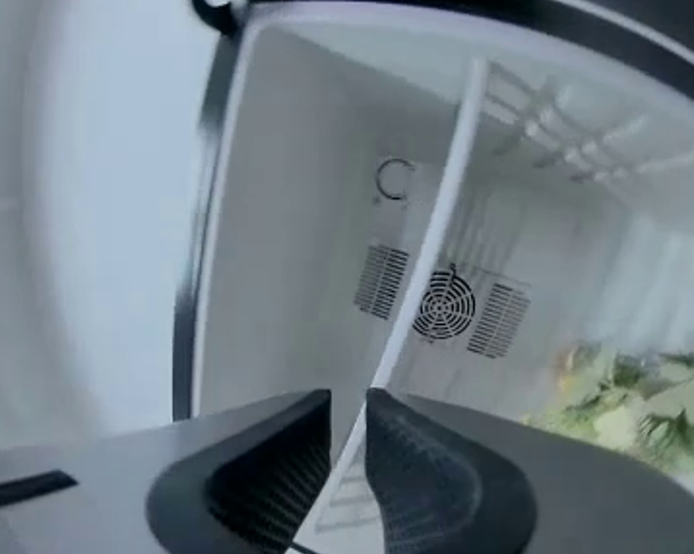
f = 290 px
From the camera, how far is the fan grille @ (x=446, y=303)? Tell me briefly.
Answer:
From the viewpoint of this photo, the fan grille @ (x=446, y=303) is 0.342 metres away.
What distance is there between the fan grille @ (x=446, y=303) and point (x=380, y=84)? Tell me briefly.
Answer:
The real-world distance between the fan grille @ (x=446, y=303) and point (x=380, y=84) is approximately 0.253 metres.
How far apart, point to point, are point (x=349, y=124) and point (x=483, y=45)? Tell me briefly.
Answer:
The vector from point (x=349, y=124) to point (x=483, y=45) has a length of 0.162 metres.
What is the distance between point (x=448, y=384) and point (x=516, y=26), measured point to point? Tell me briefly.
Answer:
Point (x=448, y=384) and point (x=516, y=26) sit about 0.379 metres from each other.
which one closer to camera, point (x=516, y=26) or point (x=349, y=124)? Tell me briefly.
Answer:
In the comparison between point (x=516, y=26) and point (x=349, y=124), the closer to the camera is point (x=516, y=26).
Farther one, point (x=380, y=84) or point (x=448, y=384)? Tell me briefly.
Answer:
Checking point (x=380, y=84) against point (x=448, y=384), the farther from the camera turns out to be point (x=448, y=384).
